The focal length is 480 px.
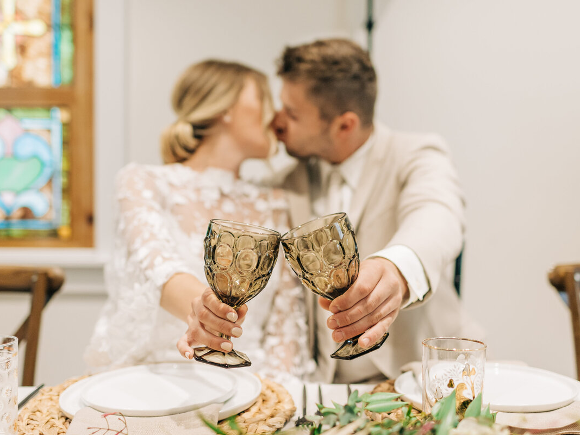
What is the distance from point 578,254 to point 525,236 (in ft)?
0.60

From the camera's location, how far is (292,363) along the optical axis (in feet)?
4.03

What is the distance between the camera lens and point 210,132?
1393 millimetres

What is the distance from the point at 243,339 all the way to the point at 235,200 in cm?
39

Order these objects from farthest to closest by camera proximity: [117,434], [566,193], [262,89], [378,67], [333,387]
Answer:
[378,67], [566,193], [262,89], [333,387], [117,434]

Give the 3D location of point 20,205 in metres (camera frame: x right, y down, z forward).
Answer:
(-1.24, -0.06, 2.19)

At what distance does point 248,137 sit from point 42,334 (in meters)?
1.43

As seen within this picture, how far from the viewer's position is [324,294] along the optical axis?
0.58m

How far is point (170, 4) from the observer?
6.58 feet

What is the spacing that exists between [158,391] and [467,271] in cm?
158

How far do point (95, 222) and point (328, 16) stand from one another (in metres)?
1.35

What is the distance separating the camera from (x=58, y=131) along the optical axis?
7.15 feet

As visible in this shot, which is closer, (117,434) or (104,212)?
(117,434)

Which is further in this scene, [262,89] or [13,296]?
[13,296]

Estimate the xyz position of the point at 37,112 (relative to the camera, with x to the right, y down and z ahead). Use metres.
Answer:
(-1.15, -0.48, 2.18)

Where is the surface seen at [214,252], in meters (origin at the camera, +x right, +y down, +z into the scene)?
(-0.08, 0.04, 0.52)

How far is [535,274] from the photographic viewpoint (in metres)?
1.82

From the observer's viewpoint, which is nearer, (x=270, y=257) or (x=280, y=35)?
(x=270, y=257)

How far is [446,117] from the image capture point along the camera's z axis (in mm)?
1991

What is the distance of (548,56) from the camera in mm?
1734

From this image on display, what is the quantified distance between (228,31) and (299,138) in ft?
2.89

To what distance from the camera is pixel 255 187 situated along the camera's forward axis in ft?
4.63

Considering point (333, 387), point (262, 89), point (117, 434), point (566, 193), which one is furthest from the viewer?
point (566, 193)
